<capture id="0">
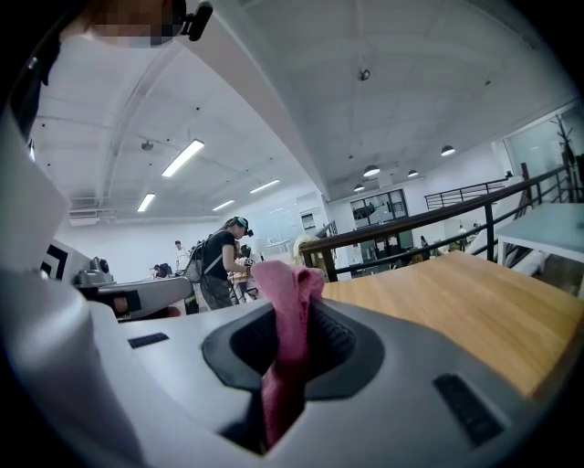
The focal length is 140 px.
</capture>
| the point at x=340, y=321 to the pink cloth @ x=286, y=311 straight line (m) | 0.04 |
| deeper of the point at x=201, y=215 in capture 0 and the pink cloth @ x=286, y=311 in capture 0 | point at x=201, y=215 in capture 0 |
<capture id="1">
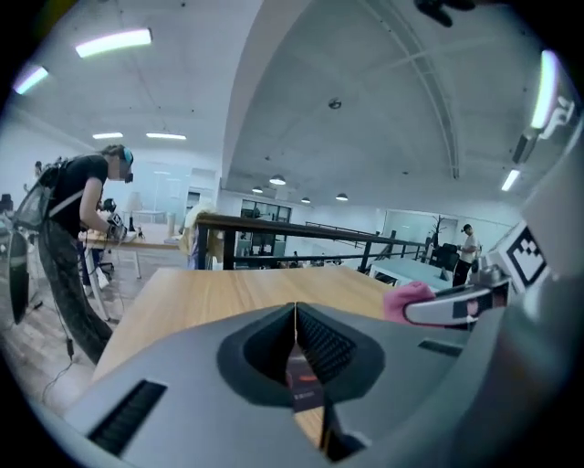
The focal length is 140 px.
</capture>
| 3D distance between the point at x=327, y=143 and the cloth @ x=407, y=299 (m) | 4.18 |
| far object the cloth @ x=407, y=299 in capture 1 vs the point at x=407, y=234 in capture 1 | point at x=407, y=234 in capture 1 |
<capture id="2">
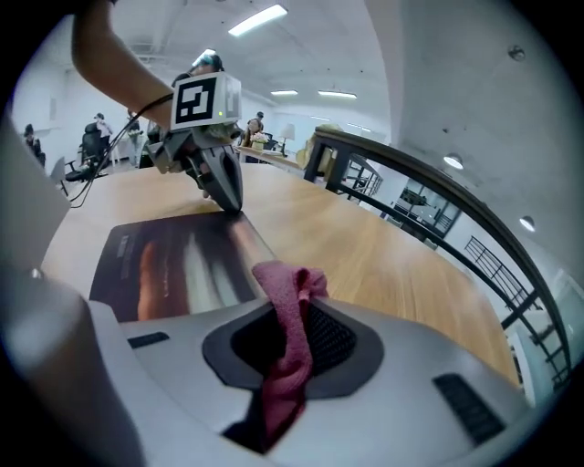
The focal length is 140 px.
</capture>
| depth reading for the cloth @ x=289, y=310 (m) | 0.08 |
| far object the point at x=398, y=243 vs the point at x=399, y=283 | point at x=398, y=243 |
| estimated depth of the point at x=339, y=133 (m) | 0.53 |
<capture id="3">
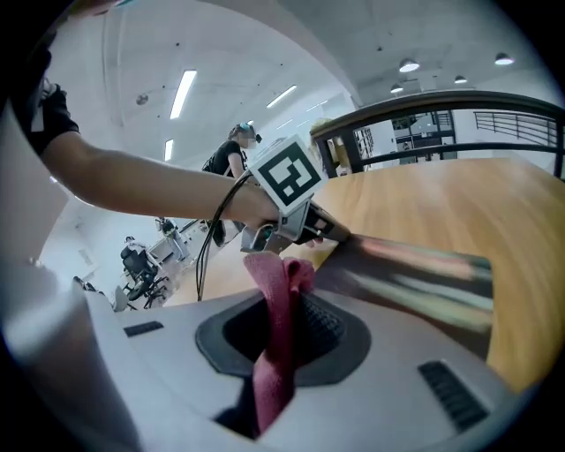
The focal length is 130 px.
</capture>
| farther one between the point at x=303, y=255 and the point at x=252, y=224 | point at x=303, y=255 |
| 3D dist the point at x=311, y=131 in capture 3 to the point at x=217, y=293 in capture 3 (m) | 0.78 |
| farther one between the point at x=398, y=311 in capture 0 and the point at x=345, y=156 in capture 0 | point at x=345, y=156 in capture 0 |
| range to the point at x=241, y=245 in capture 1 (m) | 6.68 |
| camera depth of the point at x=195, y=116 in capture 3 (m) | 3.02 |
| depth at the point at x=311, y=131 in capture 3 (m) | 0.62 |
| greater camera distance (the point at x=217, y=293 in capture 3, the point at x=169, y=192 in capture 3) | point at x=217, y=293 in capture 3 |
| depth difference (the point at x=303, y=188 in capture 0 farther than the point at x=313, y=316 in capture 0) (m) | 5.21 |
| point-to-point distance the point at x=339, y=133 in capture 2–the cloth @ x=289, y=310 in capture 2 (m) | 0.69 |
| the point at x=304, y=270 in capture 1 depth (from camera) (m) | 0.81 |
